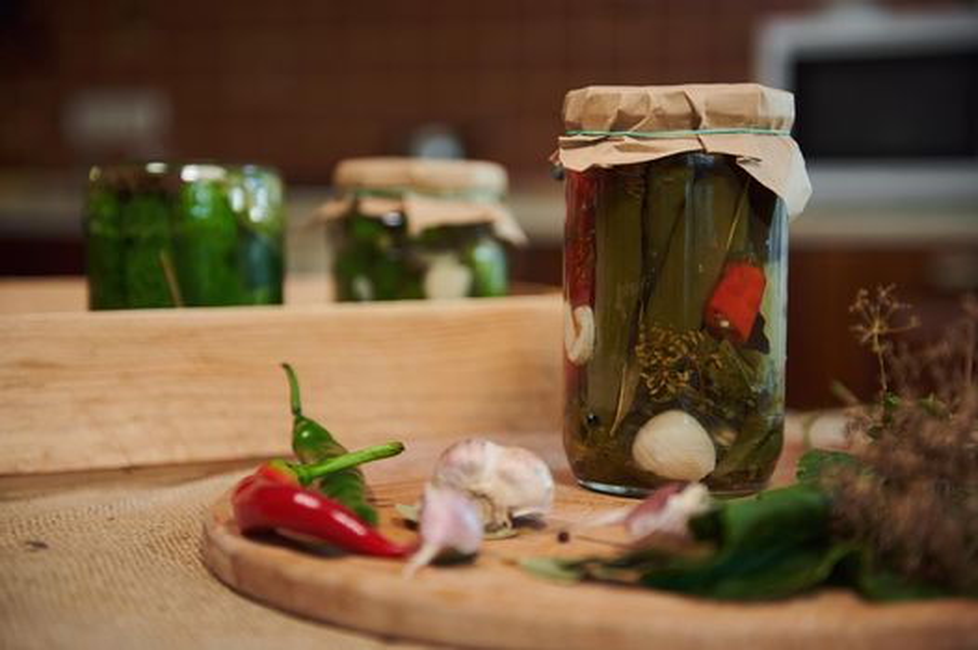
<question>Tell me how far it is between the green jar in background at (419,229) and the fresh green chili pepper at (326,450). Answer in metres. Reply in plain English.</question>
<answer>About 0.236 meters apart.</answer>
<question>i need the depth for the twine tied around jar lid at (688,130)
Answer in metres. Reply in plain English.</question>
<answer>Roughly 0.788 meters from the viewpoint.</answer>
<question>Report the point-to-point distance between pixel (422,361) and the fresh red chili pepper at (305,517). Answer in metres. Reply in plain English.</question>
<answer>About 0.259 meters, straight-line.</answer>
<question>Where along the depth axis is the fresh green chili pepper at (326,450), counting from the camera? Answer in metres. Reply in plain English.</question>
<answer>The fresh green chili pepper at (326,450) sits about 0.836 meters away.</answer>
